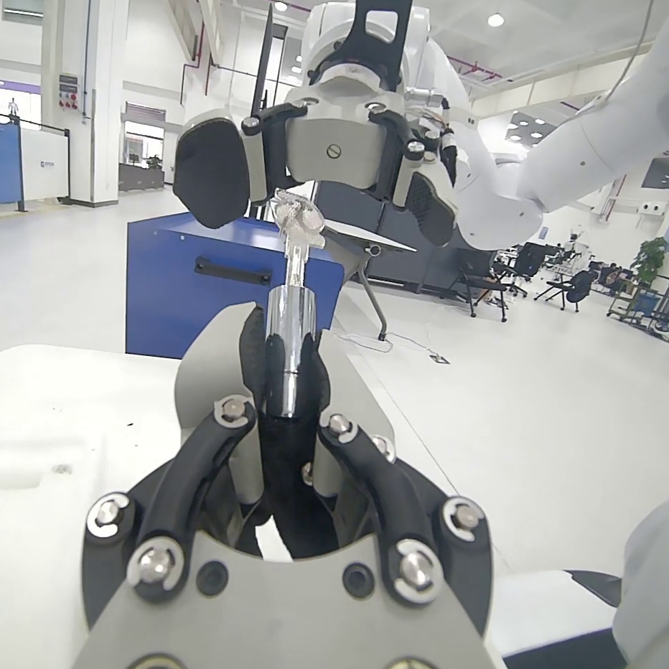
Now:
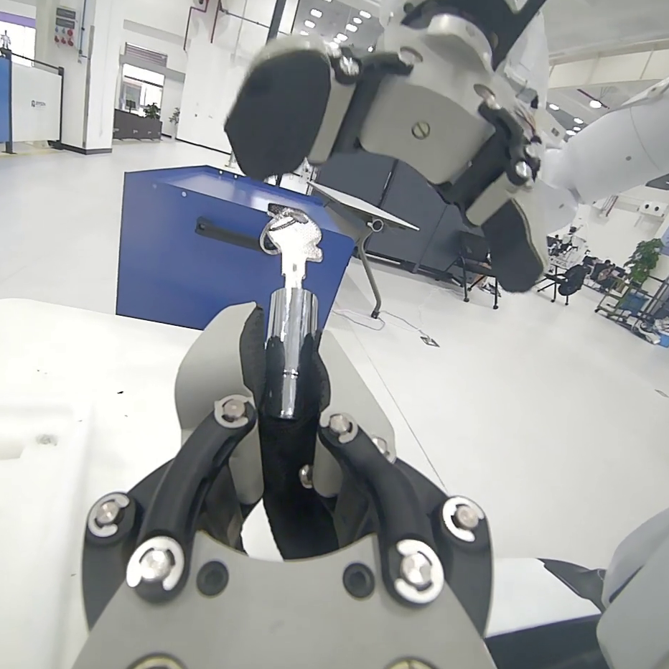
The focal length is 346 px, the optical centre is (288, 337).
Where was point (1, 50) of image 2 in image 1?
[9, 117]
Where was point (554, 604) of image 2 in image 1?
[586, 616]
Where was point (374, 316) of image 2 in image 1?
[381, 338]
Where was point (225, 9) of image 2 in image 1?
[216, 64]
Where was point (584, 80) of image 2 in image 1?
[566, 92]
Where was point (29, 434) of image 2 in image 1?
[46, 465]
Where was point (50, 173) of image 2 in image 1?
[61, 227]
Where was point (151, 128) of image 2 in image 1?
[154, 178]
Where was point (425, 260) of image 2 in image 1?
[428, 279]
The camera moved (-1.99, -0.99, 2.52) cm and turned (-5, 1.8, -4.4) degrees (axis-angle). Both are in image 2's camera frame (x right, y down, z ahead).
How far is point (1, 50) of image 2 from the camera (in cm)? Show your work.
In image 1: (9, 117)
Lens distortion: too large to triangulate
Estimated depth ≈ 348.5 cm
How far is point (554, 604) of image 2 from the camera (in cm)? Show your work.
In image 1: (586, 616)
Lens distortion: too large to triangulate
Estimated depth ≈ 58.8 cm
